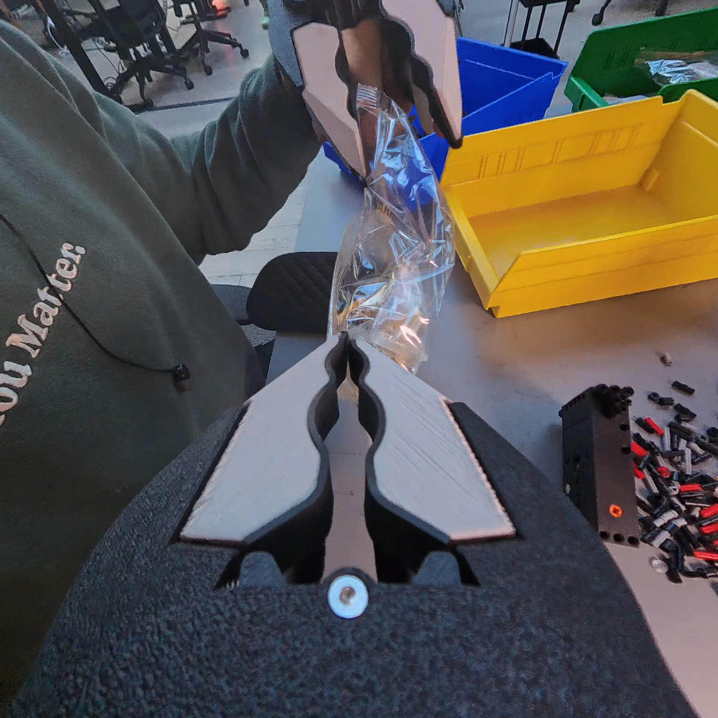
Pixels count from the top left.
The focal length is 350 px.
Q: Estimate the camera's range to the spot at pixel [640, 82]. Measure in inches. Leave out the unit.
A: 23.7
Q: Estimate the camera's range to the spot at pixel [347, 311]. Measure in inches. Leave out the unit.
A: 5.9
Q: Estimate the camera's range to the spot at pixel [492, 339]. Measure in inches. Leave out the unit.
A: 15.1
